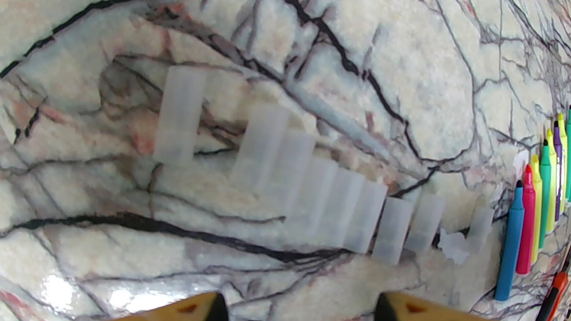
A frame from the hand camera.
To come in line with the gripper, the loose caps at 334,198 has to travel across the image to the left.
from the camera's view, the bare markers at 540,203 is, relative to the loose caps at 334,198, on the right.
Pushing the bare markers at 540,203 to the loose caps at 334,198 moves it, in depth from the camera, closer
